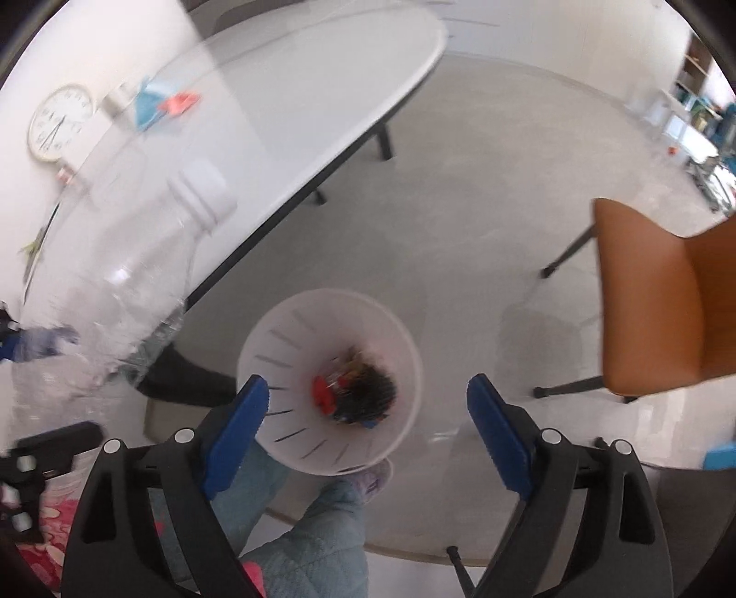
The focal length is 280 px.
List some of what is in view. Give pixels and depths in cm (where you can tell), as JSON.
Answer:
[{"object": "grey floor", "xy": [483, 193], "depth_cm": 101.5}, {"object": "white slotted bin", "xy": [276, 350], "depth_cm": 44.0}, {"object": "orange chair", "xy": [663, 313]}]

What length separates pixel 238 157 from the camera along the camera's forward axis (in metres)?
0.202

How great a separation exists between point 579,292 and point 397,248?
0.717 metres

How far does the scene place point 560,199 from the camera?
96.2 cm

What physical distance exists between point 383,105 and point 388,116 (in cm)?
1.2

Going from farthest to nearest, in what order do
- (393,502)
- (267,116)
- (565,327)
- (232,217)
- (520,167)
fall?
(520,167) > (565,327) > (393,502) > (267,116) > (232,217)

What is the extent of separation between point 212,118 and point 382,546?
1.136 metres

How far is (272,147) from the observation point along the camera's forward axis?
0.647 ft

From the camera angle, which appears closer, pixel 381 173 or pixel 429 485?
pixel 429 485

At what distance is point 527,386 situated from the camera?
0.781 m

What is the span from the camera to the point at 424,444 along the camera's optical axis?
0.781 meters

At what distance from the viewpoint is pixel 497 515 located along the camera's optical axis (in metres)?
0.659

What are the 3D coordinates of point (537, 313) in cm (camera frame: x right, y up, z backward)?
(58.4, -3.5, -84.6)

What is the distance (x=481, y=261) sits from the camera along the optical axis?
36.69 inches

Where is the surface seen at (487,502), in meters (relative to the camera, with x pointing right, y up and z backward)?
(0.387, -0.639, -0.683)

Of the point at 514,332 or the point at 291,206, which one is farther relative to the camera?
the point at 514,332

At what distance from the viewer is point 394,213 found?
3.421 ft

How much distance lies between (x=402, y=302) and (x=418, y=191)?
0.473 m
